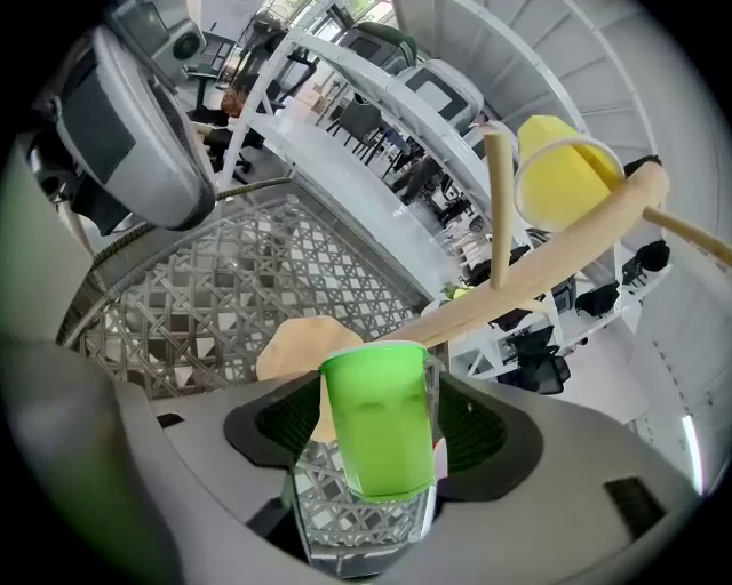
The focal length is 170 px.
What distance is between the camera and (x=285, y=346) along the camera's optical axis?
0.611ft

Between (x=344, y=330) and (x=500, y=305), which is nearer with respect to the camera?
(x=500, y=305)

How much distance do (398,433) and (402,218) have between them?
92.2cm

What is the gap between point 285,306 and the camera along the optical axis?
0.234 m

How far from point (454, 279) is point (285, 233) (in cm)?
94.9

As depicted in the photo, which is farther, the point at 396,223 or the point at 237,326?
the point at 396,223

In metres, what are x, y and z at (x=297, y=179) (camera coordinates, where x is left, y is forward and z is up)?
(0.204, 0.391, 0.296)

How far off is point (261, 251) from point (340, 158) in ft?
2.586

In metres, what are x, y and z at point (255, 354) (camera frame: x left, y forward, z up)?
(0.141, 0.174, -0.076)

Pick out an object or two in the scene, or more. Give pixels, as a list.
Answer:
- yellow cup (566, 171)
- mug tree (549, 269)

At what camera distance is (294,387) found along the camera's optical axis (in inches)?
2.66

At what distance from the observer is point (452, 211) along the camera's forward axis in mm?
4446

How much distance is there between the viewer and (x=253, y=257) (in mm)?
233

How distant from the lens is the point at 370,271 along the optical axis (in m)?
0.420

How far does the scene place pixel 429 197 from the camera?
474.0 cm

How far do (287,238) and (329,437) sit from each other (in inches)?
12.67

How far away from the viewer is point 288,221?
32.0 centimetres

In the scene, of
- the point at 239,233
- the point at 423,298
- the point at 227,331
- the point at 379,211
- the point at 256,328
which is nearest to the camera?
the point at 227,331
